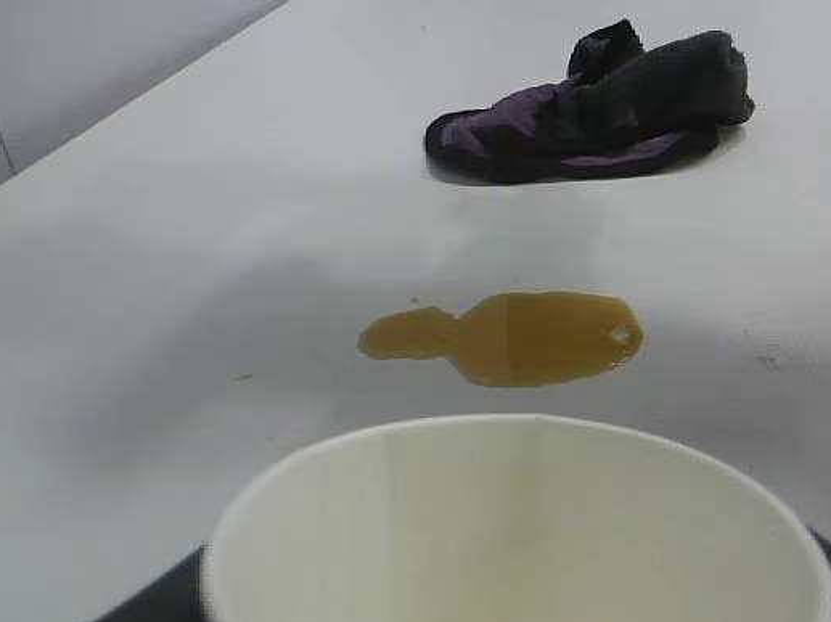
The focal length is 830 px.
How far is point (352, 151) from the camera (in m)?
0.383
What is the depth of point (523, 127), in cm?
36.0
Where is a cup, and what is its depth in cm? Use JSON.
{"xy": [471, 593], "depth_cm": 12.0}
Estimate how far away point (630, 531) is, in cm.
11.4
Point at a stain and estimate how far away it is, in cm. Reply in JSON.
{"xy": [518, 338], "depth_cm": 26.9}
